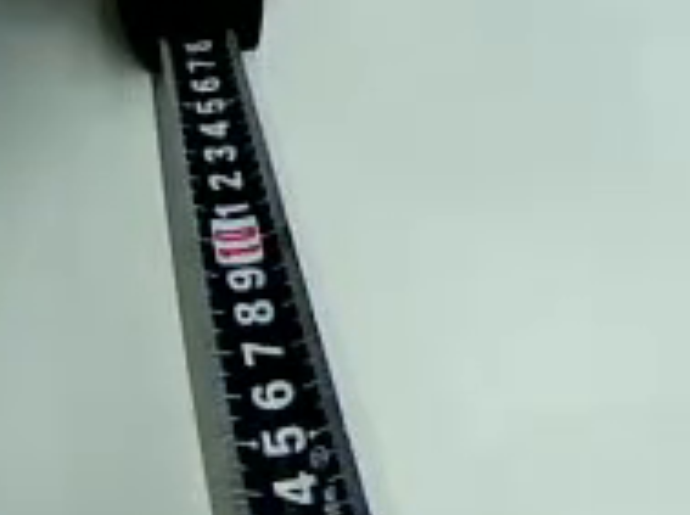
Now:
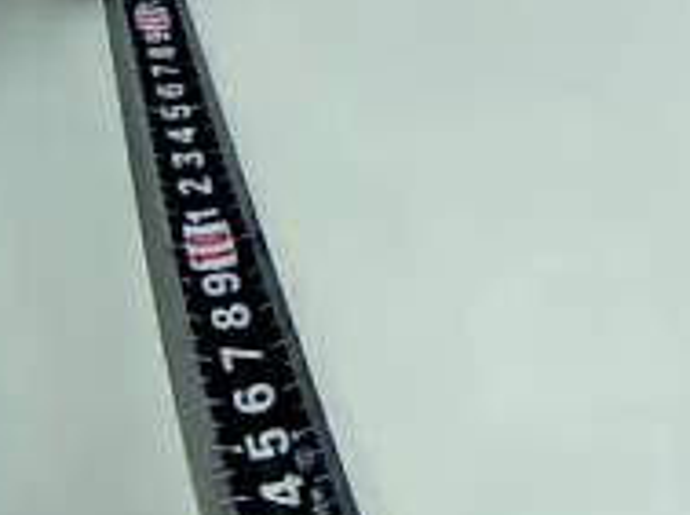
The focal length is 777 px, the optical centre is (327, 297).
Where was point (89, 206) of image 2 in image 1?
[122, 366]
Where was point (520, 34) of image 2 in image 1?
[639, 174]
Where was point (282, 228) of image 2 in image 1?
[357, 427]
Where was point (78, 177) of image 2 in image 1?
[109, 322]
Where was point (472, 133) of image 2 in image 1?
[584, 311]
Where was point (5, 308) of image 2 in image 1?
[18, 492]
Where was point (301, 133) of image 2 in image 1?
[382, 294]
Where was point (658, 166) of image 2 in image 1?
out of view
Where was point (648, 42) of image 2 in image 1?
out of view
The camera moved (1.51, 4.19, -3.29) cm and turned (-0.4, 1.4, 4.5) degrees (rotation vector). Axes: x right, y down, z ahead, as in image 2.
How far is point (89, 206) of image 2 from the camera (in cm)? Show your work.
Same point in image 1: (122, 366)
Lens distortion: too large to triangulate
Estimated depth ≈ 19.8 cm
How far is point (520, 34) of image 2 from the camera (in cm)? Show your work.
Same point in image 1: (639, 174)
Lens distortion: too large to triangulate
Estimated depth ≈ 22.8 cm
